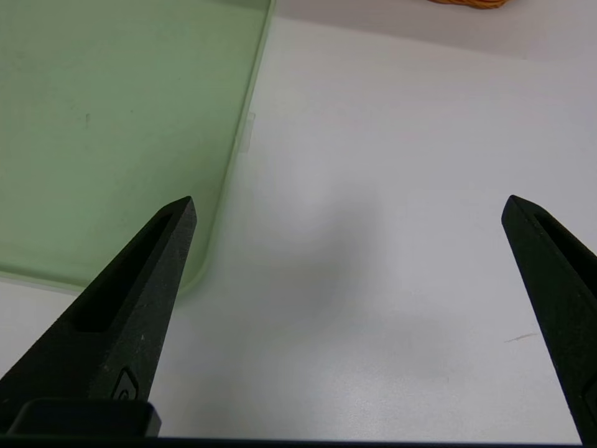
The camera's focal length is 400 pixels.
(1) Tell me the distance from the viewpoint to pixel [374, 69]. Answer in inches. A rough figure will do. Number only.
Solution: 12
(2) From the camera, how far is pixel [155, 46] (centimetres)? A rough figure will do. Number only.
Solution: 30
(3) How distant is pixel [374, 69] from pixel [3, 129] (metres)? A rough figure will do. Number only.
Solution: 0.26
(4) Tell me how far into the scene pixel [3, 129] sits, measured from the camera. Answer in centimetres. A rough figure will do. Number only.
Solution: 28
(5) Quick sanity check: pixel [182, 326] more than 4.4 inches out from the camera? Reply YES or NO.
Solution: YES
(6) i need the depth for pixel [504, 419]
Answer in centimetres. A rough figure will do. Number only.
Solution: 23
